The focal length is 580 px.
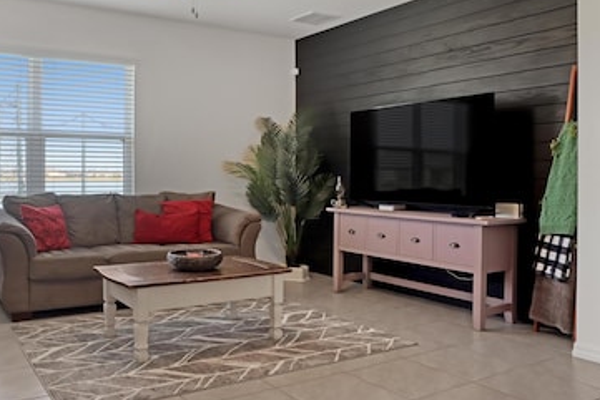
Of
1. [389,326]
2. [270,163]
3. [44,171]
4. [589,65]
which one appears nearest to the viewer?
[589,65]

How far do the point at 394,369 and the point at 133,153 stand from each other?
11.2 ft

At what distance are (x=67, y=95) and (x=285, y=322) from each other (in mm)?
2925

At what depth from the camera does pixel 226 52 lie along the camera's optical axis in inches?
239

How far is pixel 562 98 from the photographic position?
4.17 meters

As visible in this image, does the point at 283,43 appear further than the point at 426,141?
Yes

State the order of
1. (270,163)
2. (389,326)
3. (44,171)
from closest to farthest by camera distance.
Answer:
(389,326), (44,171), (270,163)

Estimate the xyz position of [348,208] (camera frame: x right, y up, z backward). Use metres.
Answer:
(0.42, -0.07, -5.34)

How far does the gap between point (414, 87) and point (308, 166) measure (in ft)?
4.54

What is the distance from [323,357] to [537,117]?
2355mm

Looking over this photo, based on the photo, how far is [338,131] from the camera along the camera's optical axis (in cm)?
610

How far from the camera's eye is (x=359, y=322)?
425 centimetres

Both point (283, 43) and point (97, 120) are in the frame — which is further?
point (283, 43)

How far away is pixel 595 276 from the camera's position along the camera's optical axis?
3571 mm

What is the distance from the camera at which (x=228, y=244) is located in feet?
16.7

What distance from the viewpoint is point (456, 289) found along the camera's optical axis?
4.95m

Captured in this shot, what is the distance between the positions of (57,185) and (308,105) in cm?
285

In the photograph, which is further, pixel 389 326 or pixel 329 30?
pixel 329 30

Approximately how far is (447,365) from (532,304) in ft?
3.45

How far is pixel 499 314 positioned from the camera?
460cm

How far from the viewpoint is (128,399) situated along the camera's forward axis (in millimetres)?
2692

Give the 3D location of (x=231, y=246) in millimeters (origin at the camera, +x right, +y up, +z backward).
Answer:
(-608, -405, -5051)

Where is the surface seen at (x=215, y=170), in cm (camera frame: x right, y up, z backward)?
(-91, 32, -605)
